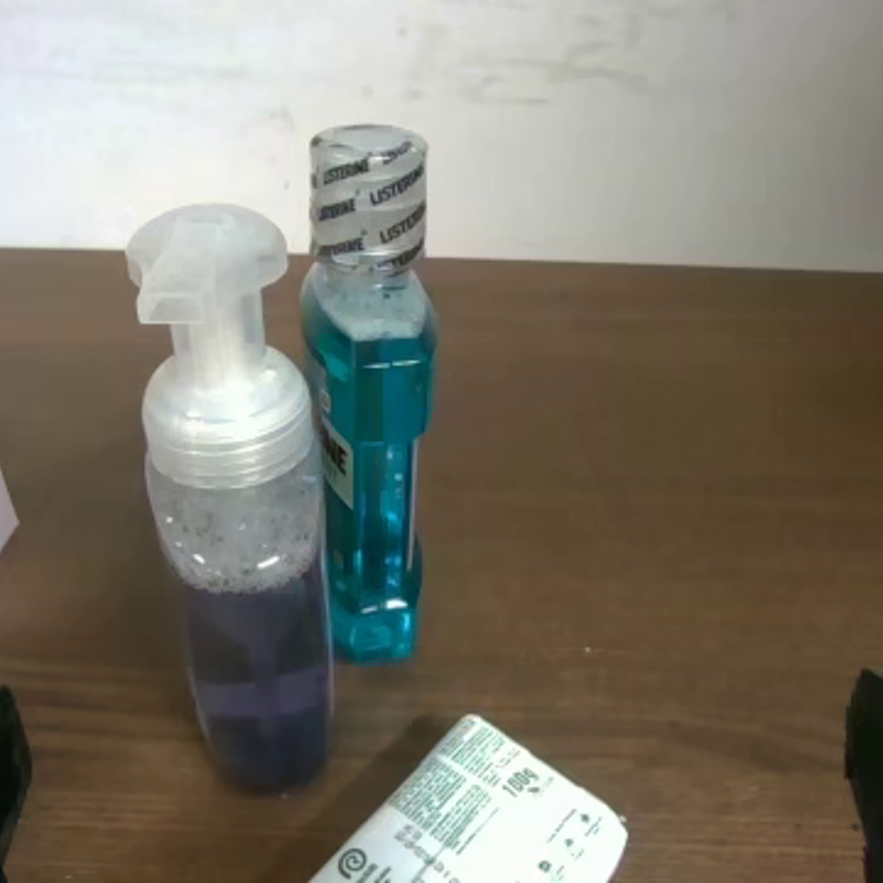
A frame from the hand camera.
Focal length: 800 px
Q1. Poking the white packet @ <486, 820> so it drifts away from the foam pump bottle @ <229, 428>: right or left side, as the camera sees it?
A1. left

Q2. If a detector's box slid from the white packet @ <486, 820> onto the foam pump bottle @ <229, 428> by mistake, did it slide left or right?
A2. left

